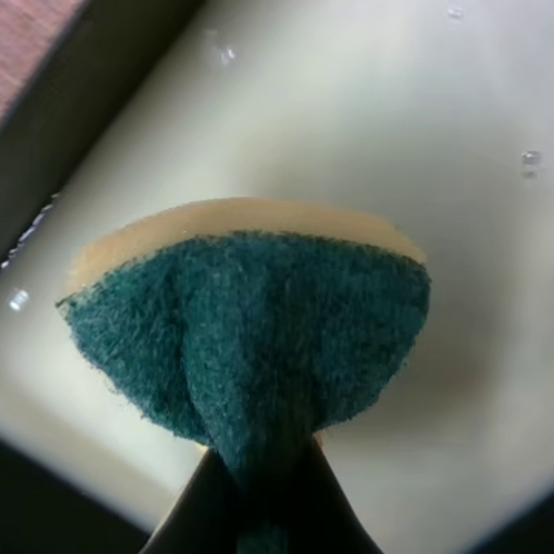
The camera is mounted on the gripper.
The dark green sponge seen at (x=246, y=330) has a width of 44 mm.
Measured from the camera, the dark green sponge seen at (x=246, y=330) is 76 mm away.
